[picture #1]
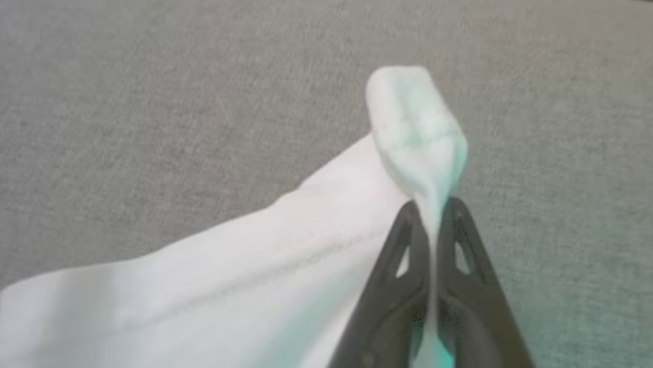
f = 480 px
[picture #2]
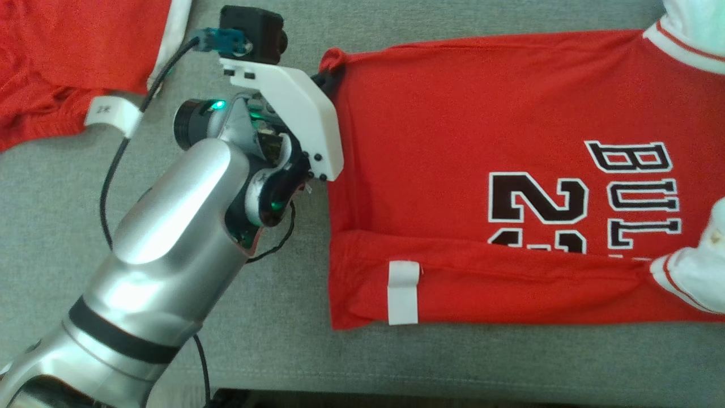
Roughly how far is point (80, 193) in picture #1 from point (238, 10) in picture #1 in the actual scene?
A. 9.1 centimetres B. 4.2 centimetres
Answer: A. 9.1 centimetres
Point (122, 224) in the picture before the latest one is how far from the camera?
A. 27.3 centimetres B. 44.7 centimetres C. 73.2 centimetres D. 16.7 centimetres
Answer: D. 16.7 centimetres
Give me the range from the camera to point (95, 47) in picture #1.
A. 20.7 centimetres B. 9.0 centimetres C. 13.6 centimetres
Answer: A. 20.7 centimetres
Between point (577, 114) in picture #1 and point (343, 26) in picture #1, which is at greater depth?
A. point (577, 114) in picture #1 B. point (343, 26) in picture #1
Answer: B. point (343, 26) in picture #1
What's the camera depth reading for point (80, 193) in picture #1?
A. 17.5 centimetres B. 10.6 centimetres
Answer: A. 17.5 centimetres
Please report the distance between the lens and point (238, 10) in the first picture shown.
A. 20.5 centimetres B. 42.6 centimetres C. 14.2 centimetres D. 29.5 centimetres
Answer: A. 20.5 centimetres
